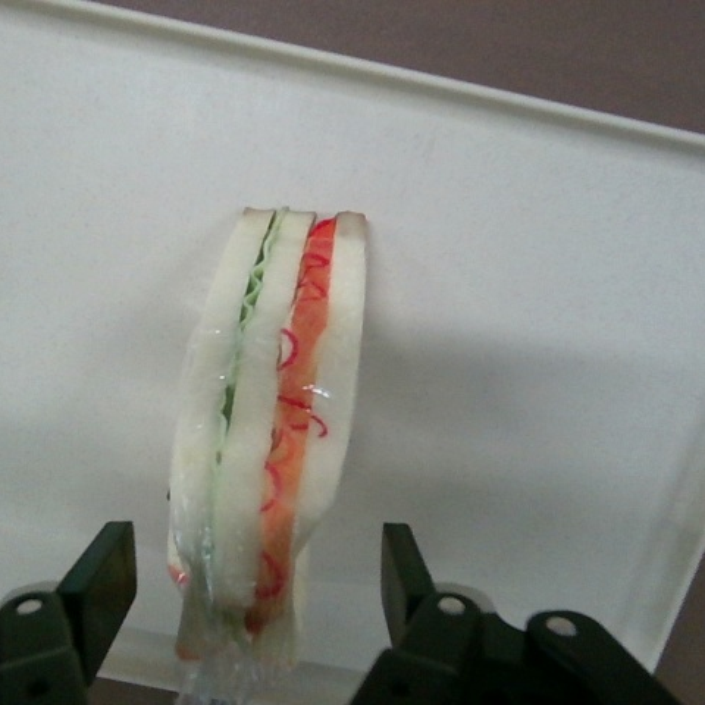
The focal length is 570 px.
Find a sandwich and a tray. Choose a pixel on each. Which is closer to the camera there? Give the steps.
Sandwich: at (270, 426), depth ≈ 14.7 cm
Tray: at (6, 293), depth ≈ 22.2 cm
Comparison: 14.7 < 22.2
Closer: sandwich
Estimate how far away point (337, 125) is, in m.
0.21
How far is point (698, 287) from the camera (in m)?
0.22
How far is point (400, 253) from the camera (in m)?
0.22
